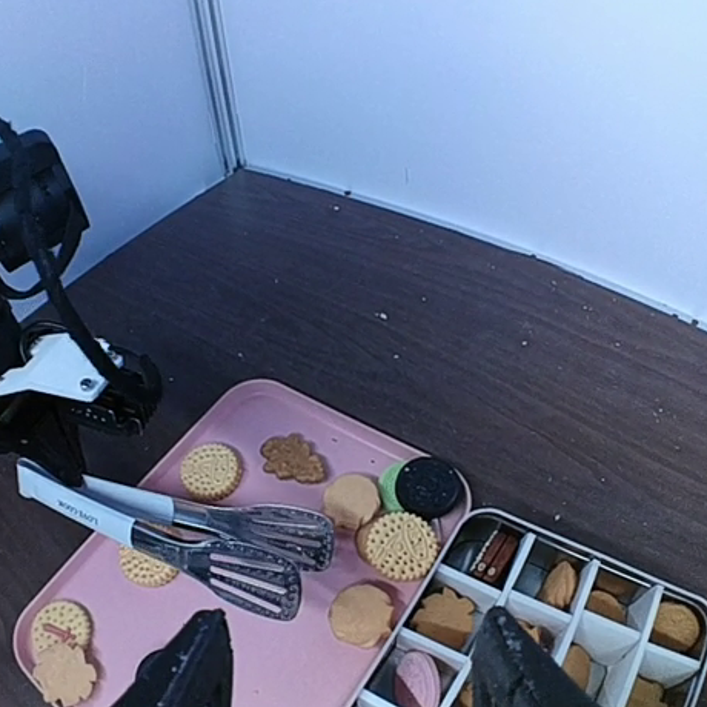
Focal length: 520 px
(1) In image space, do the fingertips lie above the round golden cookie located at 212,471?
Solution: No.
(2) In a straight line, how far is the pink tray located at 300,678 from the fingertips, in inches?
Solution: 9.4 in away.
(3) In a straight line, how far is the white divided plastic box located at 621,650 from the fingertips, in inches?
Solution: 10.0 in away.
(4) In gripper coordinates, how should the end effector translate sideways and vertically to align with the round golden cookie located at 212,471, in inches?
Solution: Shift 3.9 in left and 5.7 in down.
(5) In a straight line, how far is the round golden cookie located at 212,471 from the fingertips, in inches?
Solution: 12.1 in away.
